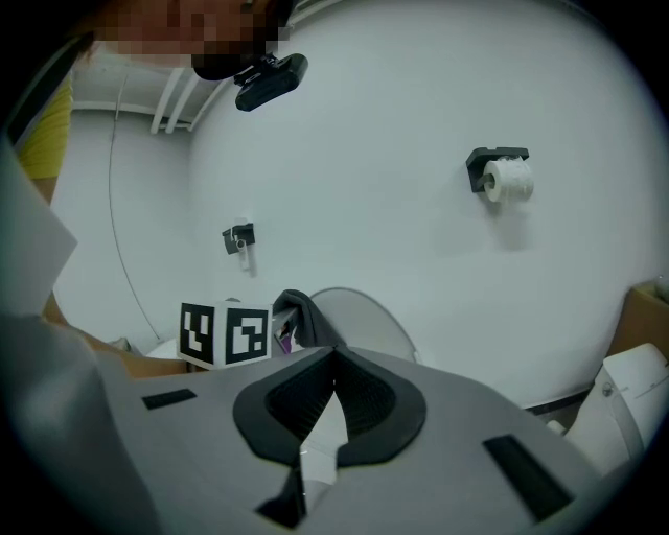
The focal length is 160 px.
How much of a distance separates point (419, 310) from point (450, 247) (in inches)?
8.87

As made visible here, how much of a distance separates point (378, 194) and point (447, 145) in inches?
10.59

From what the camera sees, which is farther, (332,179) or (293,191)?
(293,191)

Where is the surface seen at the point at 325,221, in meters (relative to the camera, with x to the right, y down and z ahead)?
(-0.038, -0.179, 0.571)

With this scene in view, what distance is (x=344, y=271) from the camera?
57.8 cm

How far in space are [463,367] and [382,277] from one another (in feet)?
1.54

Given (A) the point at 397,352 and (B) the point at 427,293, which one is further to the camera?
(B) the point at 427,293

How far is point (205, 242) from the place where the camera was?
1094mm

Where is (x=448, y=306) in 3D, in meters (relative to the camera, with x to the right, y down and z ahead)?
(0.361, 0.120, 0.434)

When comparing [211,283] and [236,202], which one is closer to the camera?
[236,202]

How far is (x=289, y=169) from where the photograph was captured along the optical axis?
599 mm

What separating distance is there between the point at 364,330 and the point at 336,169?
1.734 ft

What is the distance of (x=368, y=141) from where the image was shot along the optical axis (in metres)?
0.44

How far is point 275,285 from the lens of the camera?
76.7cm

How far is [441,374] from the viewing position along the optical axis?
0.200ft

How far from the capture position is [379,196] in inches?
18.47

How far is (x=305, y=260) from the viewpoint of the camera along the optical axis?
648 millimetres

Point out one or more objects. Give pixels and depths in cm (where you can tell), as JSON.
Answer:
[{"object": "cloth", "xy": [302, 313]}, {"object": "toilet paper roll", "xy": [513, 180]}, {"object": "lid", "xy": [366, 325], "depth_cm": 26.9}]
